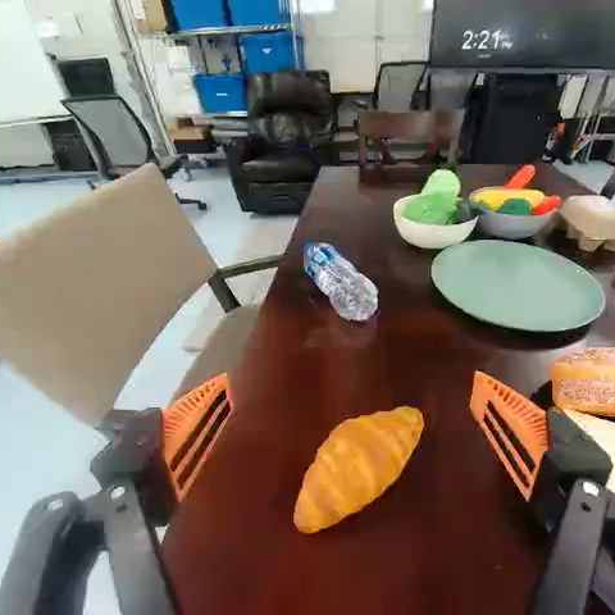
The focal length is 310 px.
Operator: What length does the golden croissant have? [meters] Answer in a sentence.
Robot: The estimated length of the golden croissant is 0.140 meters.
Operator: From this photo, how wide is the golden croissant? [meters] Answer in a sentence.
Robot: The breadth of the golden croissant is about 0.062 meters.
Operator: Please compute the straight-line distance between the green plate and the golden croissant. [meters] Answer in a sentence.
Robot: The direct distance between the green plate and the golden croissant works out to 0.413 meters.
